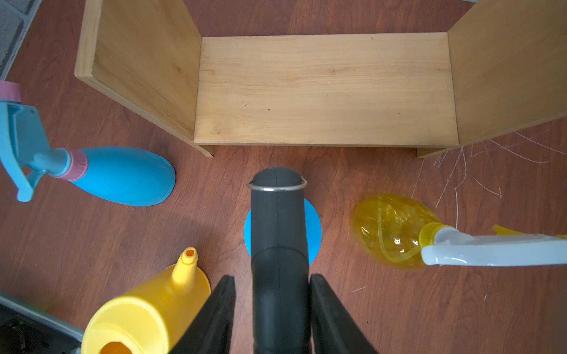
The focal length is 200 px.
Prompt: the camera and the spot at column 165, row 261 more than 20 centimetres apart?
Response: yes

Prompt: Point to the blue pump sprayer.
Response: column 130, row 177

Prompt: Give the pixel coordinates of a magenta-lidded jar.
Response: magenta-lidded jar not visible

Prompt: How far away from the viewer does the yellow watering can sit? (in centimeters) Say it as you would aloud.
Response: twenty-one centimetres

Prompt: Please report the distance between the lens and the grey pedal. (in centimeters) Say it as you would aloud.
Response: can't see any grey pedal

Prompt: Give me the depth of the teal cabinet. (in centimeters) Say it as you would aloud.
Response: not in this picture

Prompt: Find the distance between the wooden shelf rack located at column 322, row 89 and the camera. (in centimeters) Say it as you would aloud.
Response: twenty-seven centimetres

